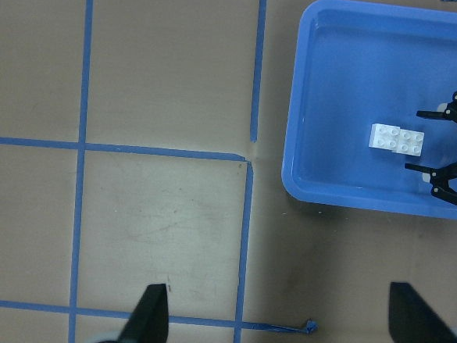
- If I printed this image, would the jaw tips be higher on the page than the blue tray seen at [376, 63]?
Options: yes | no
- no
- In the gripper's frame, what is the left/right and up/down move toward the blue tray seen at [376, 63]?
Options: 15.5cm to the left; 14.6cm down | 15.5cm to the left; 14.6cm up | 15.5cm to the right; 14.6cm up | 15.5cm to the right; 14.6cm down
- 15.5cm to the right; 14.6cm up
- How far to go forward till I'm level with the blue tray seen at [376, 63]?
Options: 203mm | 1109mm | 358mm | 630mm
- 358mm
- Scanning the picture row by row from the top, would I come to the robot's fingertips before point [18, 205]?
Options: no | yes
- no
